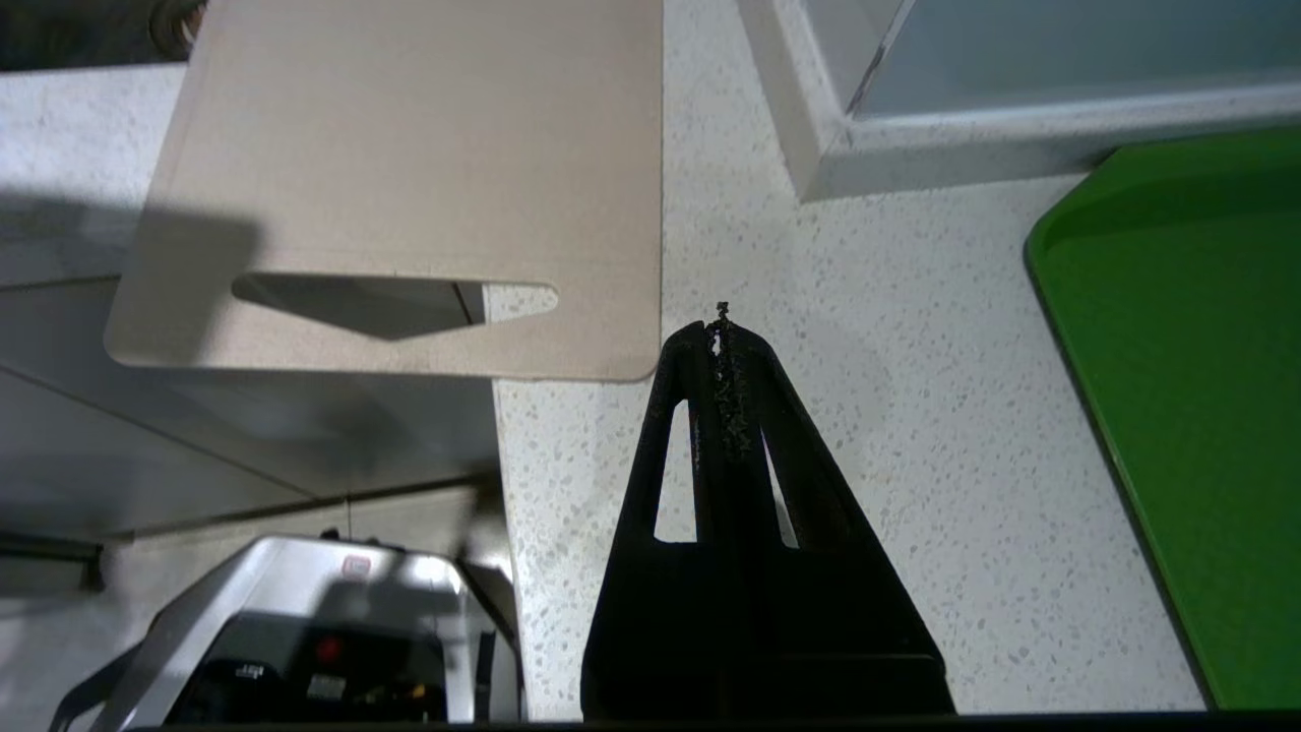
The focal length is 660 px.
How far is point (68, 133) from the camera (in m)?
0.310
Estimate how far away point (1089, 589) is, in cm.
29.4
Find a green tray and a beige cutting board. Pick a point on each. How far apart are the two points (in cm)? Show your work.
Green tray: at (1163, 252), depth ≈ 35.4 cm
Beige cutting board: at (413, 138), depth ≈ 33.2 cm
Offset in the image plane ≈ 40.4 cm
Depth offset = 35.4 - 33.2 = 2.2 cm
Straight-line distance = sqrt(offset in the image plane^2 + depth offset^2) = sqrt(40.4^2 + 2.2^2) = 40.5 cm
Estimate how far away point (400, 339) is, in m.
0.304
